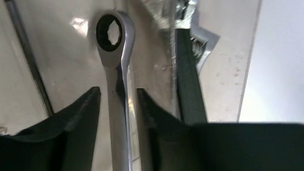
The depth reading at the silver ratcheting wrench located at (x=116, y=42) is 147 mm.
